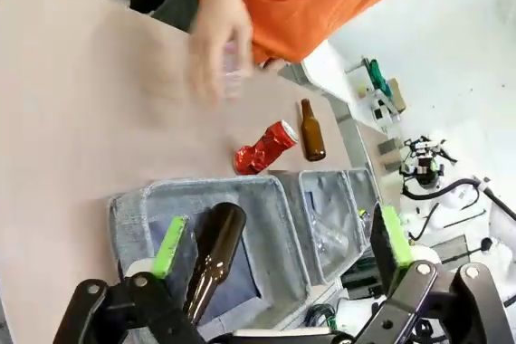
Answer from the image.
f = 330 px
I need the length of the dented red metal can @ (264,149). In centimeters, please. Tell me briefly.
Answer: My estimate is 12.8cm.
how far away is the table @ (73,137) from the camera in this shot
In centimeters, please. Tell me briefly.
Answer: The depth is 36.9cm.
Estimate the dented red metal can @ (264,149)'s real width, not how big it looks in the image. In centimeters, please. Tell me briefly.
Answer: 4.7cm wide.
